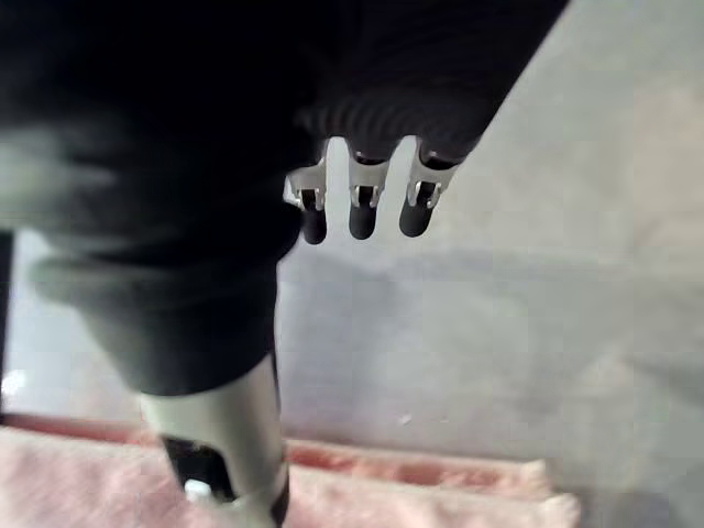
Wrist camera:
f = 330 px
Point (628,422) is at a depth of 260 mm.
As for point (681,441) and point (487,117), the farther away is point (681,441).
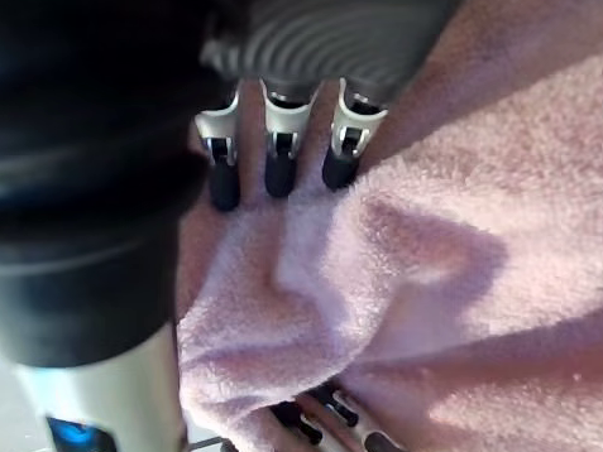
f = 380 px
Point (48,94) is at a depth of 42 mm.
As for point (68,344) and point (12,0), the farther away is point (68,344).
